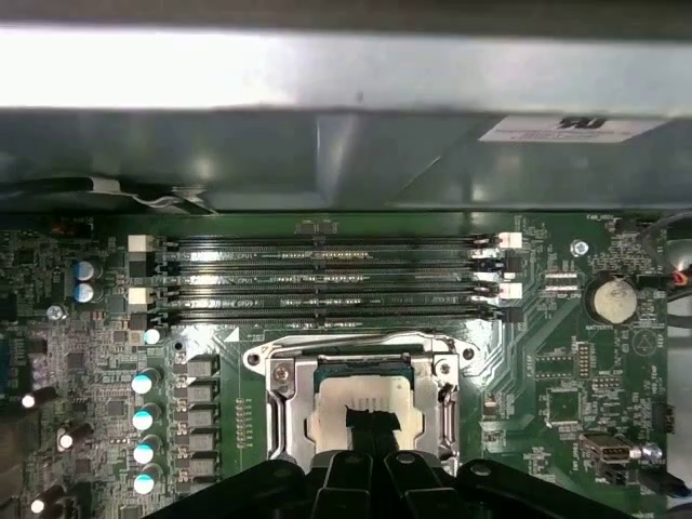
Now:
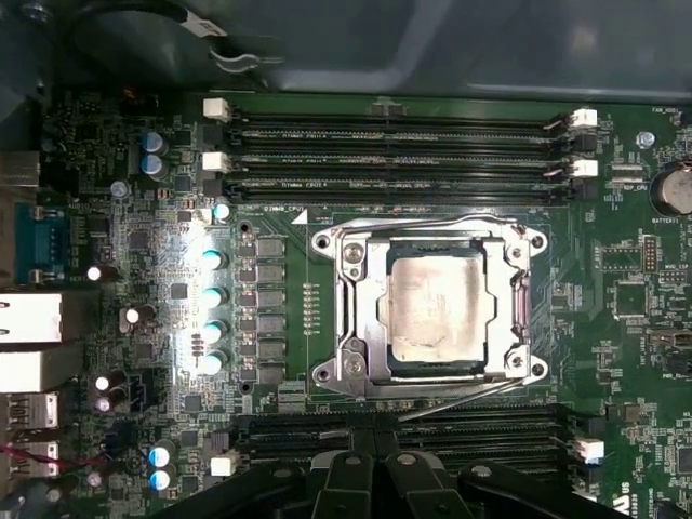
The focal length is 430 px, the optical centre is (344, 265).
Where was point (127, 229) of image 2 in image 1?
[64, 350]
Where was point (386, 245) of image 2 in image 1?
[314, 366]
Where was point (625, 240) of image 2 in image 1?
[558, 348]
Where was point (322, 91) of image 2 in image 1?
[253, 209]
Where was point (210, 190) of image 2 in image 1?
[137, 323]
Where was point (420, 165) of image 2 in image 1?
[349, 282]
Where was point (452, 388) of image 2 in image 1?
hidden
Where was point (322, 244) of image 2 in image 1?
[253, 361]
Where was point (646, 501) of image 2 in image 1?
out of view
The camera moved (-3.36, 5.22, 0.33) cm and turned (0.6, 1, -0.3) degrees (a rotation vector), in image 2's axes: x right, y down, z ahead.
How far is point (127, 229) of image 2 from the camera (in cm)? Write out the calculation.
Same point in image 1: (64, 350)
Lens distortion: small
With the camera's turn undone = (64, 350) rotated by (-0.6, -1, 0.3) degrees = (52, 354)
Disparity in y = 354 - 229 = 125 px
Pixels from centre = 354 - 265 = 89 px
Depth = (focal length * move down - pixels from centre * move ahead) / disparity = (430 * 5.22 - 89 * 0.33) / 125 = (2244.6 - 29.37) / 125 = 2215.23 / 125 = 17.7 cm
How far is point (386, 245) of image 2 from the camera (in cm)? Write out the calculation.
Same point in image 1: (314, 366)
Lens distortion: small
With the camera's turn undone = (314, 366) rotated by (-0.6, -1, 0.3) degrees = (306, 371)
Disparity in y = 371 - 245 = 126 px
Pixels from centre = 371 - 265 = 106 px
Depth = (focal length * move down - pixels from centre * move ahead) / disparity = (430 * 5.22 - 106 * 0.33) / 126 = (2244.6 - 34.98) / 126 = 2209.62 / 126 = 17.5 cm
